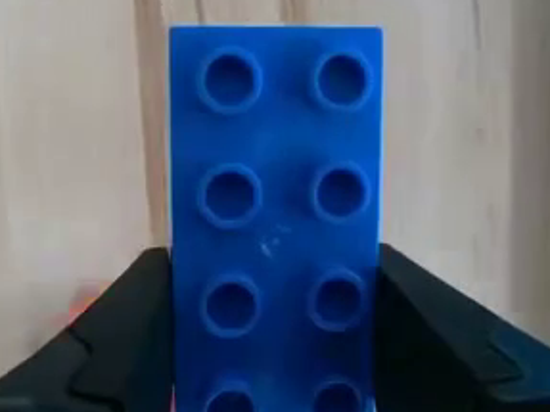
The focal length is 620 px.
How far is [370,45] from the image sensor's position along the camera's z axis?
0.297ft

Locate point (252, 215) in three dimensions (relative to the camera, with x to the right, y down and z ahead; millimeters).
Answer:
(-3, 1, 89)

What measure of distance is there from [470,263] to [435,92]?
0.190 ft

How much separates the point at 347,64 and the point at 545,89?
13.9cm

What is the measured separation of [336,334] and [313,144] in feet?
0.09

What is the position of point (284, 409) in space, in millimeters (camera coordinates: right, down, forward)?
(1, 30, 94)

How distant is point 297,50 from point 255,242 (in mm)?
28

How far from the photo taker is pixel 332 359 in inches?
3.72

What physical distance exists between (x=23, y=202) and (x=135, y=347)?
5.21 inches

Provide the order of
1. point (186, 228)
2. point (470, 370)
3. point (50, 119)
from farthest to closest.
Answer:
point (50, 119) → point (186, 228) → point (470, 370)

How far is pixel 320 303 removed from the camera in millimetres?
94

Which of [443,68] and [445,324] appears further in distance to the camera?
[443,68]

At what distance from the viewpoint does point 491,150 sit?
0.683 feet

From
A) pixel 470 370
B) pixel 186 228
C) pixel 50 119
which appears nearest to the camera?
pixel 470 370

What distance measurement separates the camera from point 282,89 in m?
0.09

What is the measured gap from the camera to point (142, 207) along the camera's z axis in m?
0.19

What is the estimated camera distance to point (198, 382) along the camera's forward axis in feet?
0.30

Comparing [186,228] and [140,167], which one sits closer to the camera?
[186,228]

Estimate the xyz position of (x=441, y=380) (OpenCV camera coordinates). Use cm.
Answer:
(1.8, 1.9, 7.1)

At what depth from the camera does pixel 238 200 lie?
0.296 feet

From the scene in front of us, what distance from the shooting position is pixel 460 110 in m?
0.20

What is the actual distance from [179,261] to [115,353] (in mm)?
24
